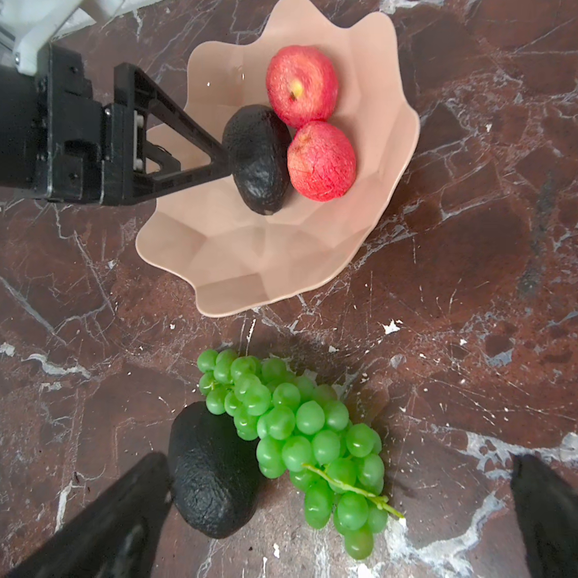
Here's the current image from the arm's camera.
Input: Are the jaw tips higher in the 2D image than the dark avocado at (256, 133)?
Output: no
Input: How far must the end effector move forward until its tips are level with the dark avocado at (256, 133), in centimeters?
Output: roughly 24.2 cm
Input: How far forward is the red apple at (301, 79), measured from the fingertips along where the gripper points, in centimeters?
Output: roughly 23.9 cm
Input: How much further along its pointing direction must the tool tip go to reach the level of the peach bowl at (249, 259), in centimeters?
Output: roughly 21.3 cm
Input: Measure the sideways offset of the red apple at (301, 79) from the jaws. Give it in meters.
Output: 0.031 m to the left
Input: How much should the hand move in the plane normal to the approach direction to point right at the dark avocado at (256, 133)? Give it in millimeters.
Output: 70 mm to the left and 51 mm up
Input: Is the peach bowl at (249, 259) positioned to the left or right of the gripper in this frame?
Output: left
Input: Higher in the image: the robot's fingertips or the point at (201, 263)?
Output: the point at (201, 263)
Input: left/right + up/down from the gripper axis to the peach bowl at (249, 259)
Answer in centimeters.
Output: 7.9 cm to the left and 4.2 cm down
